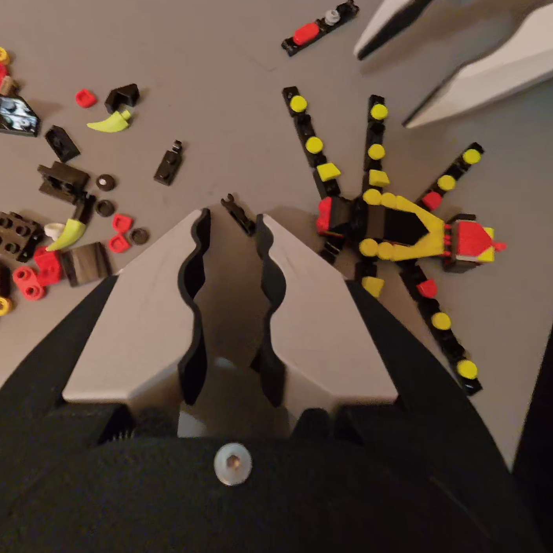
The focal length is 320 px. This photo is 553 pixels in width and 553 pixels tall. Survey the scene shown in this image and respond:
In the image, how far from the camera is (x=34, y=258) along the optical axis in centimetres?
12.1

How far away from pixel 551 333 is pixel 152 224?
221 mm

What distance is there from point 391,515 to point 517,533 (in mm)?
20

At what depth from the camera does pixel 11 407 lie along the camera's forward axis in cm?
5.8

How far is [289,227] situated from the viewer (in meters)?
0.16

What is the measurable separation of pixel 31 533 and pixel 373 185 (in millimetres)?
169

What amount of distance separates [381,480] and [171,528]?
0.03 metres

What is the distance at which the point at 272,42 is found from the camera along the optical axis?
168mm

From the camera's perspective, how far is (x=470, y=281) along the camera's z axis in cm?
18.4

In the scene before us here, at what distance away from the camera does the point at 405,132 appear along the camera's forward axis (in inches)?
7.23

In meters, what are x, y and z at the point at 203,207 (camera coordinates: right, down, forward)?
(-0.037, -0.035, 0.149)

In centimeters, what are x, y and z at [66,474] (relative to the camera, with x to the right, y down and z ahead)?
(-3.3, 3.0, 4.8)

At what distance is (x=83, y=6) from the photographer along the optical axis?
0.14 meters

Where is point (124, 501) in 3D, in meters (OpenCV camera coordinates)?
(-0.023, 0.032, 0.047)

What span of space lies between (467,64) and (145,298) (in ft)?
0.48

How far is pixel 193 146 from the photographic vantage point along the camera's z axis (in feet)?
0.49

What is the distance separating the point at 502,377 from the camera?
0.18 metres

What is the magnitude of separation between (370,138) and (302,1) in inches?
3.70
